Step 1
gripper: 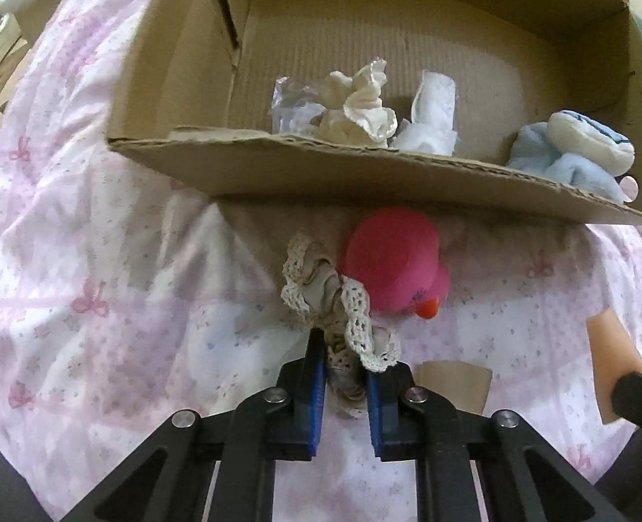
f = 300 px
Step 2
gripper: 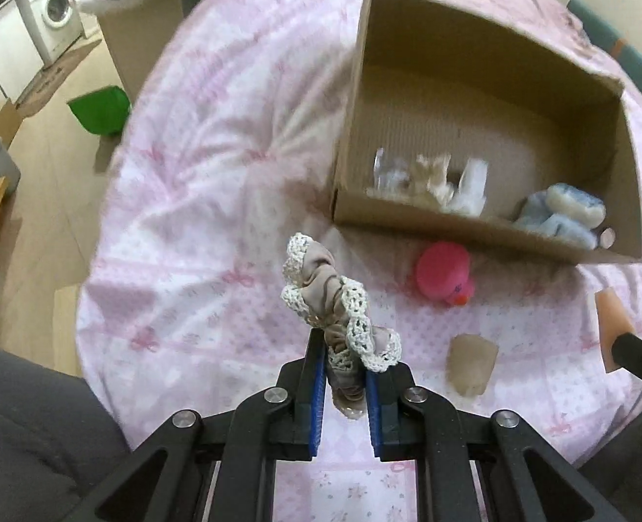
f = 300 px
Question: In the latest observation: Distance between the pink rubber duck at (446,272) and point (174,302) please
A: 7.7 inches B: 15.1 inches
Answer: A

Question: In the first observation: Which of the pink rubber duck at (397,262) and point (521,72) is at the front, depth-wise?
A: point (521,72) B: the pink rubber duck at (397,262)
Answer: B

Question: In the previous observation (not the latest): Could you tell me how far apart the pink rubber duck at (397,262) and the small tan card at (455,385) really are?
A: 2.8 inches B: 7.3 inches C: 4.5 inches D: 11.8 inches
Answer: A

